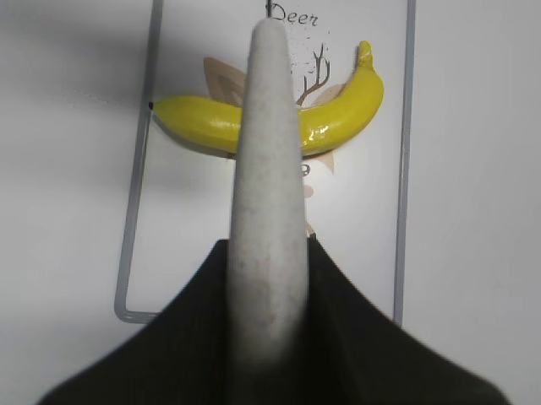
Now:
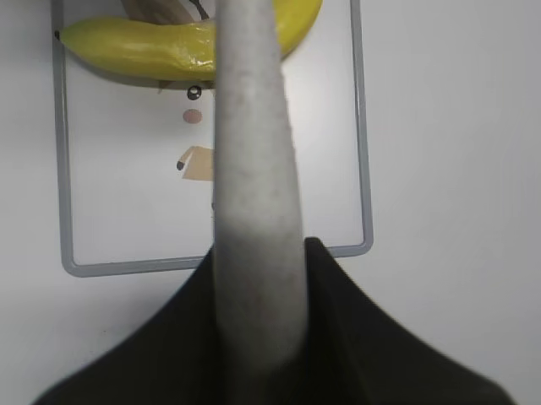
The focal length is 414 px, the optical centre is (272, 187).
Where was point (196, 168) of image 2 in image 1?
hidden
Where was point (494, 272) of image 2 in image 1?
[509, 371]
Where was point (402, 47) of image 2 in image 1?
[444, 151]
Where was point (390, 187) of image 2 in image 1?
[422, 276]
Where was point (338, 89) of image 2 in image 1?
[384, 180]
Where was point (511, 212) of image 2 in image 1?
[530, 315]
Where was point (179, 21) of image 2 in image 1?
hidden
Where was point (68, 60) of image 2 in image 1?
[153, 127]
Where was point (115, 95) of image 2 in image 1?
[187, 160]
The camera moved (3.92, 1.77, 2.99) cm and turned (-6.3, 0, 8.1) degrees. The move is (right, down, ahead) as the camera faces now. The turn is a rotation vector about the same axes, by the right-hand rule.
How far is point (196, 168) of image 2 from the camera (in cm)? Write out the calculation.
Match in image 1: hidden, so can't triangulate
Depth ≈ 30.0 cm
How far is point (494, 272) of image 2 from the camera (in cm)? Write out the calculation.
Match in image 1: (509, 371)
Lens distortion: small
With the camera's turn undone = (509, 371) rotated by (6.3, 0, -8.1) degrees = (520, 286)
Shift in x = 520 - 494 = 26 px
Pixels from centre = 520 - 272 = 248 px
Depth = (focal length * move right - pixels from centre * move ahead) / shift = (414 * 3.92 - 248 * 2.99) / 26 = (1622.88 - 741.52) / 26 = 881.36 / 26 = 33.9 cm
